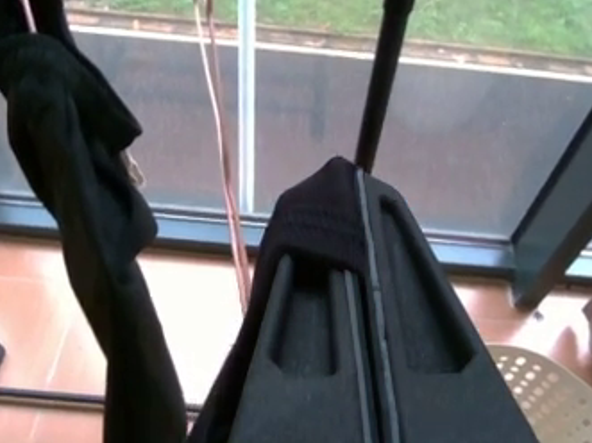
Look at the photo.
Question: Estimate depth: the spot at (517, 295). (in feet) Format: JSON
Answer: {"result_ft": 5}

Question: Please identify which of the spot at (541, 61) and the spot at (206, 252) is nearest the camera. Format: JSON
Answer: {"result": "spot at (541, 61)"}

Question: In the actual world, the spot at (541, 61) is how far from the spot at (206, 252), in feet? Format: JSON
Answer: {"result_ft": 3}

Question: How far is the spot at (190, 22) from me, looking through this camera, in feet? Format: JSON
Answer: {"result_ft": 4}

Question: Where along the depth axis is the spot at (533, 392), counting from the camera, in feet? Format: JSON
Answer: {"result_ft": 4}

Question: So how far away from us is the spot at (519, 152) in this picture, in feet? Format: JSON
Answer: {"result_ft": 5}

Question: What depth would a depth sensor at the camera report for the spot at (356, 11), in feet? Format: JSON
Answer: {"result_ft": 4}

